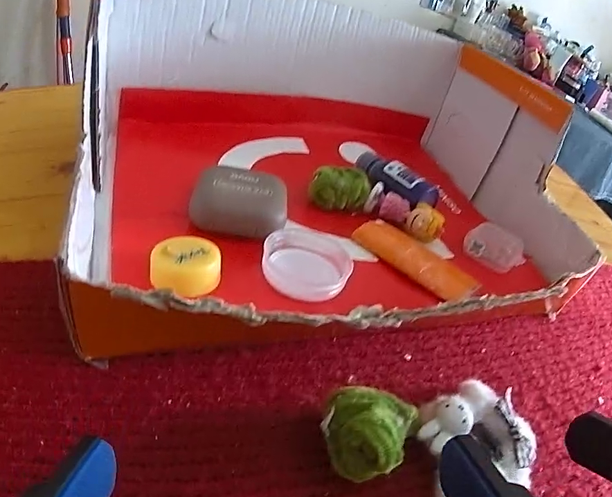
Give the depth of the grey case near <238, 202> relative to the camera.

The grey case near <238, 202> sits about 207 mm away.

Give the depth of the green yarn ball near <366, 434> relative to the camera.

The green yarn ball near <366, 434> sits about 123 mm away.

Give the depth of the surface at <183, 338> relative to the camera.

The surface at <183, 338> sits about 144 mm away.

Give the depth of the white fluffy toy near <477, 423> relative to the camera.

The white fluffy toy near <477, 423> sits about 154 mm away.

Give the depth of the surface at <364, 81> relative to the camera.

The surface at <364, 81> sits about 328 mm away.

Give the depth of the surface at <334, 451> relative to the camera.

The surface at <334, 451> sits about 130 mm away.

